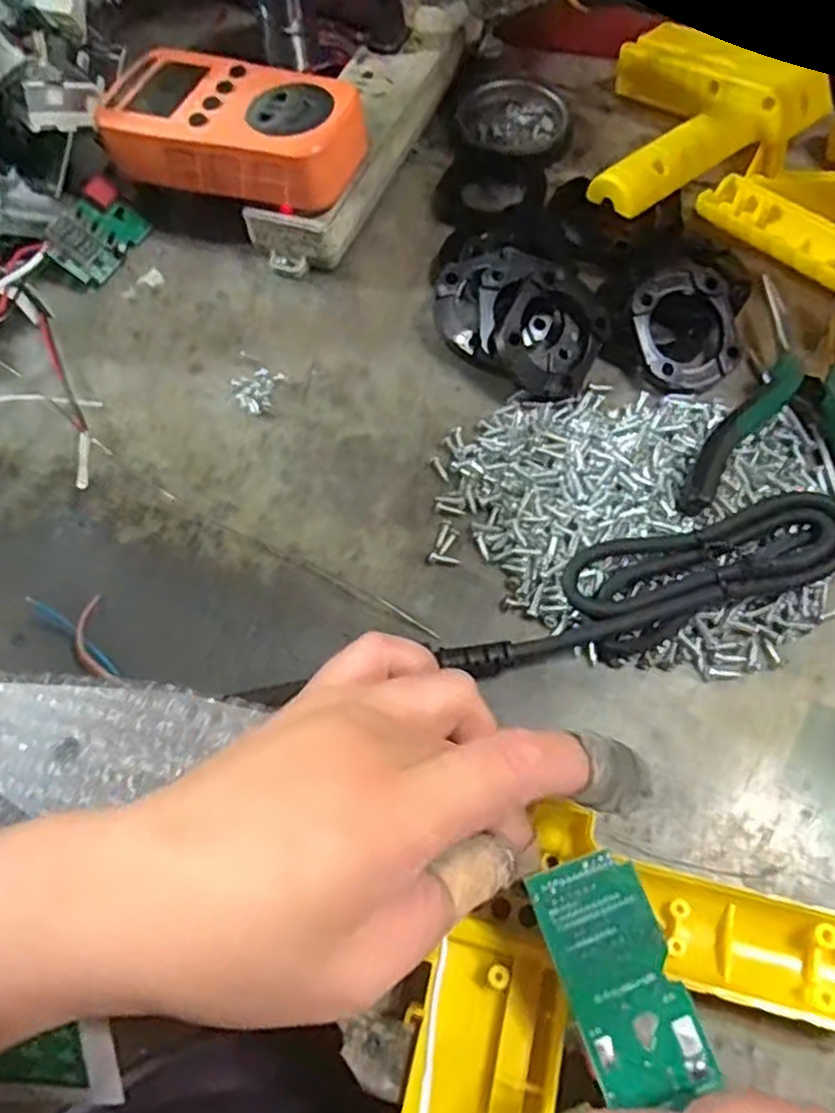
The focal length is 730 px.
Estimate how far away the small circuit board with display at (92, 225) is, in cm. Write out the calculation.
Opposite edges: (125, 201), (63, 271)
Actual size ≈ 4.9 cm
Apparent size = √((125 − 63)² + (271 − 201)²) = 94 px
Depth = focal length × actual size ÷ apparent size = 730 × 4.9 ÷ 94 = 38.1 cm
